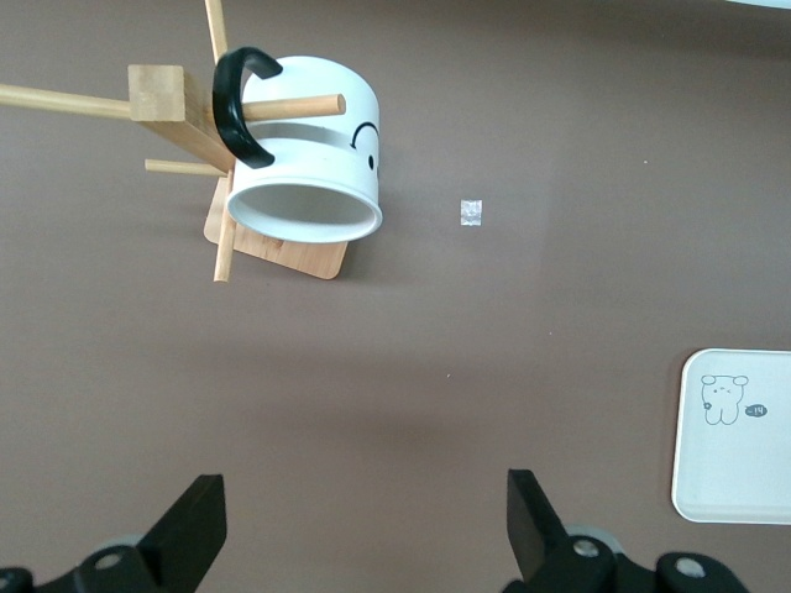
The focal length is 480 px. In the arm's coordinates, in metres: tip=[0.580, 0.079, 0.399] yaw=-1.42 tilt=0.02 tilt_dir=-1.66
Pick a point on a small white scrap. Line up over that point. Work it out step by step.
Small white scrap: at (471, 206)
Going straight down, the gripper lands at: (385, 322)
Gap right in the picture ≈ 0.104 m
Gap up in the picture ≈ 0.135 m
Picture right, in the arm's axes = (cos(yaw), sin(yaw)) = (cos(-1.42), sin(-1.42)) = (0.150, -0.989)
Picture up, in the arm's axes = (-sin(yaw), cos(yaw)) = (0.989, 0.150)
Move = gap right × picture right + gap up × picture up = 0.104 × (0.150, -0.989) + 0.135 × (0.989, 0.150) = (0.149, -0.083) m
Goal = tip + move = (0.580, 0.079) + (0.149, -0.083) = (0.729, -0.004) m
Length of the move = √(0.149² + (-0.083)²) = 0.171 m
Lined up before the move (within 0.02 m)? 0.171 ≥ 0.02, so no
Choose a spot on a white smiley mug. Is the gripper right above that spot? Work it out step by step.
White smiley mug: at (305, 176)
Going straight down, the gripper lands at: (385, 322)
Gap right in the picture ≈ -0.036 m
Gap up in the picture ≈ 0.122 m
Picture right, in the arm's axes = (cos(yaw), sin(yaw)) = (cos(-1.42), sin(-1.42)) = (0.150, -0.989)
Picture up, in the arm's axes = (-sin(yaw), cos(yaw)) = (0.989, 0.150)
Move = gap right × picture right + gap up × picture up = -0.036 × (0.150, -0.989) + 0.122 × (0.989, 0.150) = (0.115, 0.054) m
Goal = tip + move = (0.580, 0.079) + (0.115, 0.054) = (0.695, 0.133) m
Length of the move = √(0.115² + 0.054²) = 0.127 m
Lined up (within 0.02 m)? 0.127 ≥ 0.02, so no
